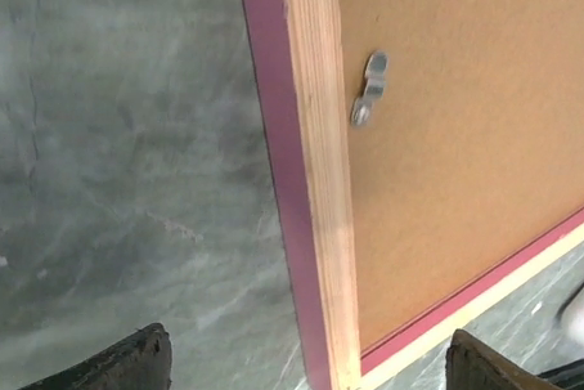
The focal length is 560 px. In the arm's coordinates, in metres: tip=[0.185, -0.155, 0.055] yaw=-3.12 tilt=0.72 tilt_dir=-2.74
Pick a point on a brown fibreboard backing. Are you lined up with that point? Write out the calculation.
Brown fibreboard backing: pixel (561, 58)
Going straight down, the gripper lands at: (219, 256)
Error right in the picture ≈ 0.151 m
Error up in the picture ≈ 0.041 m
Picture right, in the arm's axes = (cos(yaw), sin(yaw)) = (cos(-3.12), sin(-3.12)) = (-1.000, -0.022)
Picture up, in the arm's axes = (-sin(yaw), cos(yaw)) = (0.022, -1.000)
Move = error right × picture right + error up × picture up = 0.151 × (-1.000, -0.022) + 0.041 × (0.022, -1.000) = (-0.150, -0.044) m
Goal = tip + move = (0.185, -0.155) + (-0.150, -0.044) = (0.035, -0.199) m
Distance to move = √((-0.150)² + (-0.044)²) = 0.156 m
Lined up (within 0.02 m)? 0.156 ≥ 0.02, so no
